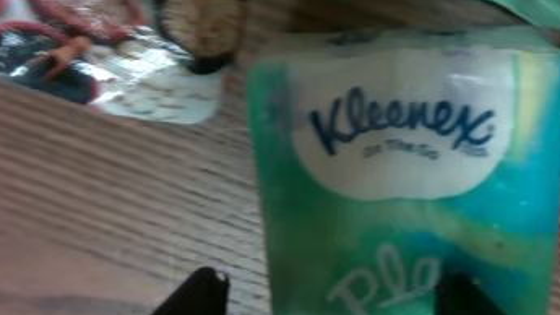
What depth would a depth sensor at the camera report for the point at x=7, y=304 in millimetres? A rough figure will do. Reply in plain English. -> Close to 147 mm.
What depth would a depth sensor at the camera report for the point at x=15, y=314 in millimetres? A rough figure will do. Reply in plain English. -> Close to 148 mm.
What depth would a depth sensor at the camera report for the point at x=104, y=166 in millimetres? A rough figure will do. Reply in plain English. -> Close to 127 mm.
What depth would a depth sensor at the camera report for the point at x=192, y=294 in millimetres? A rough figure will do. Reply in plain English. -> Close to 86 mm.
What depth would a depth sensor at the camera report for the point at x=231, y=86 in millimetres? A rough figure will do. Reply in plain English. -> Close to 113 mm.
What depth would a depth sensor at the camera report for the point at x=77, y=46 in millimetres? A rough figure will do. Reply in plain English. -> Close to 99 mm.
